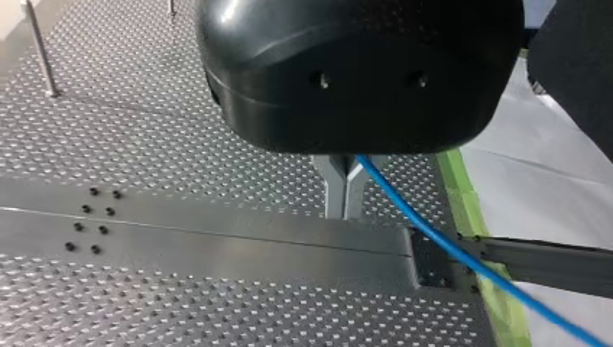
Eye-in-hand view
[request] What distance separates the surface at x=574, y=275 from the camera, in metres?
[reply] 0.673 metres
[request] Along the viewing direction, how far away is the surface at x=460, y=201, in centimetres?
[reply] 72.4 centimetres
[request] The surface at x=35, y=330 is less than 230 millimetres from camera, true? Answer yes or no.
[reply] No
